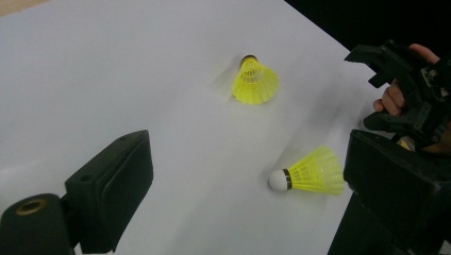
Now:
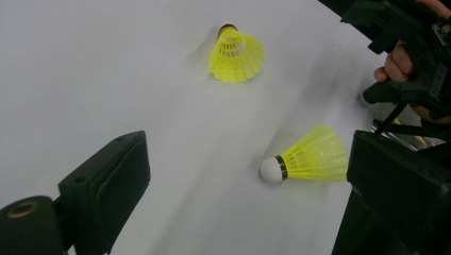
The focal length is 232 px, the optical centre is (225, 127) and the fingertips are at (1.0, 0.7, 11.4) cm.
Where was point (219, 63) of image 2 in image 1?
[240, 87]
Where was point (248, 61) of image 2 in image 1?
[264, 87]
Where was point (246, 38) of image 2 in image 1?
[264, 68]
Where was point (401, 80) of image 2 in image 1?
[394, 112]
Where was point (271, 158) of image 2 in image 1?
[279, 171]
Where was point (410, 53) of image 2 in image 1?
[402, 90]
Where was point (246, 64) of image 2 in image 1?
[262, 89]
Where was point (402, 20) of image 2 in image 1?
[395, 64]
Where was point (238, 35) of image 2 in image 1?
[258, 66]
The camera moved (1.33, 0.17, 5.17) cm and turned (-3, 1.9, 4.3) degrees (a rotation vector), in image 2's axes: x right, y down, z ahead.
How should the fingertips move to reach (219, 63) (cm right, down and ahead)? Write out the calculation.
Same point in image 1: (240, 87)
Lens distortion: small
Corrected for the turn = (240, 87) rotated by (3, -1.9, -4.3) degrees = (229, 74)
Shift in y = 74 - 63 = 11 px
Pixels from centre = 74 - 127 = -53 px
Depth = (focal length * move down - pixels from centre * move ahead) / shift = (232 * 0.17 - (-53) * 5.17) / 11 = (39.44 - (-274.01)) / 11 = 313.45 / 11 = 28.5 cm
Right of the camera ≈ -0.8 cm
Down from the camera ≈ -8.0 cm
Offset = (right, down, depth) - fingertips = (-0.8, -8.0, 28.5) - (1.0, 0.7, 11.4) = (-1.8, -8.7, 17.1) cm
Between the fingers? no
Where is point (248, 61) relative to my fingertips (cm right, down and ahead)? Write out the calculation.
Same point in image 1: (264, 87)
Lens distortion: small, but the shift is too small to rely on once the turn is undone
Depth by eye ≈ 29.2 cm
Right of the camera = (x - centre x) * depth / focal length = (248 - 225) * 29.2 / 232 = 2.9 cm
Down from the camera = (y - centre y) * depth / focal length = (61 - 127) * 29.2 / 232 = -8.3 cm
Offset = (right, down, depth) - fingertips = (2.9, -8.3, 29.2) - (1.0, 0.7, 11.4) = (1.9, -9.0, 17.8) cm
Between the fingers? no
